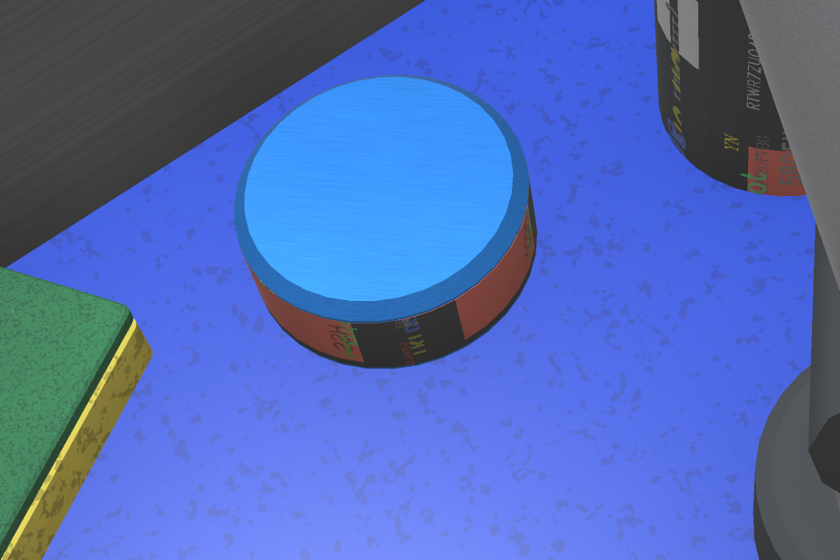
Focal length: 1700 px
From this vantage point, how far off is the can located at (388,220) in millimetres? Leave out the unit.
=> 472
From this vantage point, how far off is the spot at (801,343) in millimetres? Leave out the unit.
=> 472
From this vantage point, how far off is the spot at (706,83) in millimetres? Leave out the unit.
=> 463
From this vantage point, how far off is the spot at (177,146) in millimetres? Leave out the unit.
=> 535
